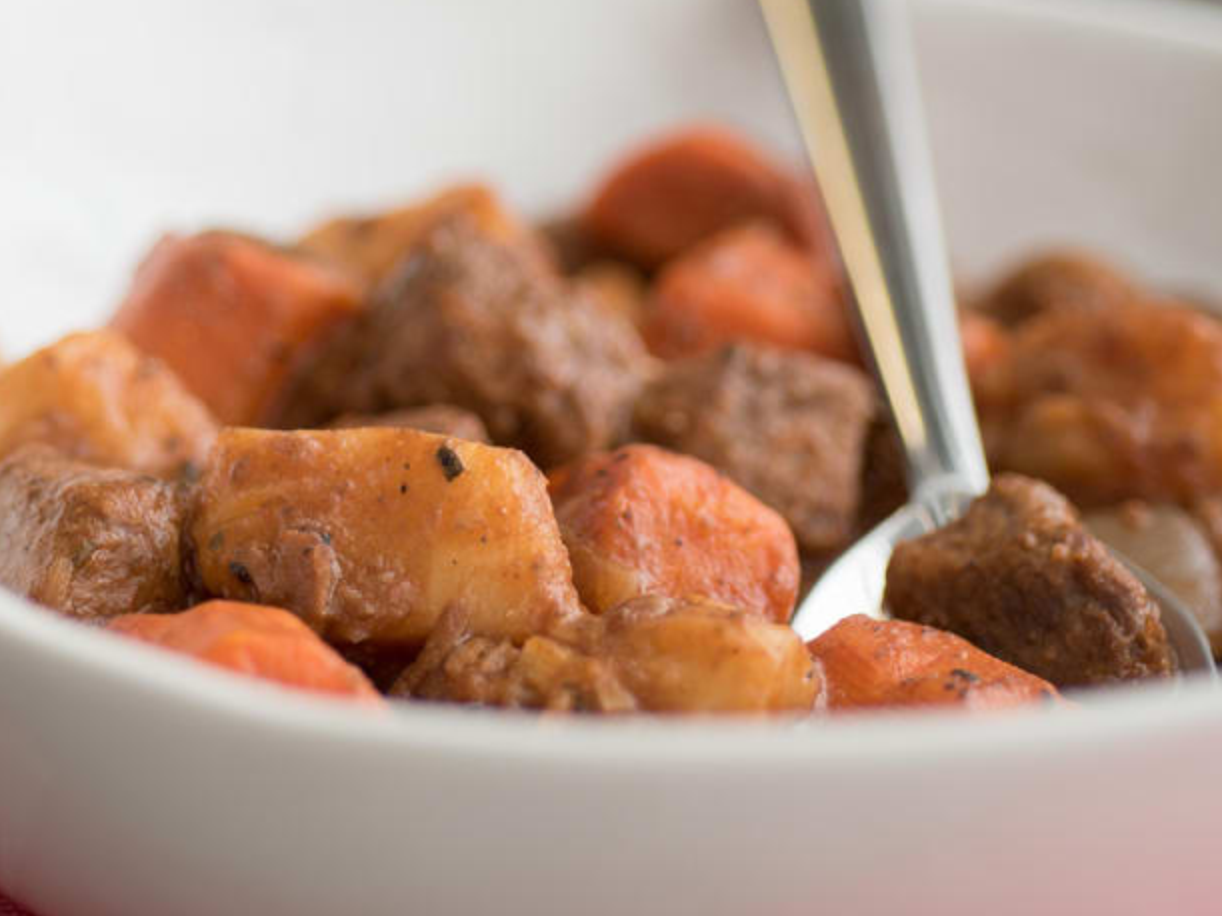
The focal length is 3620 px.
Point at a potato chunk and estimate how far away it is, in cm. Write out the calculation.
Pixel: (627, 663)
Endpoints: (401, 677), (811, 663)
Size in pixels = √((811 − 401)² + (677 − 663)²) = 410 px
Actual size ≈ 4.3 cm
Distance = focal length × actual size ÷ size in pixels = 3620 × 4.3 ÷ 410 = 38.0 cm
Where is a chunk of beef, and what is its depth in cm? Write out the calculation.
Pixel: (483, 349)
Endpoints: (329, 339), (649, 367)
Size in pixels = √((649 − 329)² + (367 − 339)²) = 321 px
Actual size ≈ 4.3 cm
Distance = focal length × actual size ÷ size in pixels = 3620 × 4.3 ÷ 321 = 48.5 cm
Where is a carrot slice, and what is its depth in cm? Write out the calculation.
Pixel: (253, 647)
Endpoints: (115, 617), (375, 687)
Size in pixels = √((375 − 115)² + (687 − 617)²) = 269 px
Actual size ≈ 2.9 cm
Distance = focal length × actual size ÷ size in pixels = 3620 × 2.9 ÷ 269 = 39.0 cm
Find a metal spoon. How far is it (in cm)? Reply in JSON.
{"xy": [869, 167], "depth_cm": 52.3}
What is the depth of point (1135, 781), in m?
0.334
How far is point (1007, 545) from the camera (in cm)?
43.8
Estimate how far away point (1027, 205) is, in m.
0.572
